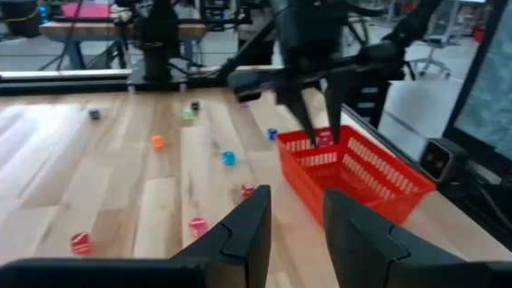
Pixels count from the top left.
Alignment to the red die at (80, 239), two components please: lateral and vertical.
(A) 0.188 m to the left and 0.112 m down
(B) 0.188 m to the right and 0.112 m down
(C) 0.188 m to the left and 0.112 m up
(D) 0.188 m to the right and 0.112 m up
(A) 0.188 m to the left and 0.112 m down
Can you confirm the basket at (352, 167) lies to the right of the end effector?
(A) Yes
(B) No
(A) Yes
Compute the depth of the basket in camera coordinates.
(A) 0.201 m
(B) 0.390 m
(B) 0.390 m
Along the approach direction, how far must the gripper still advance to reach the red die at (80, 239)?
(A) 0.210 m
(B) 0.047 m
(C) 0.078 m
(D) 0.128 m
(D) 0.128 m
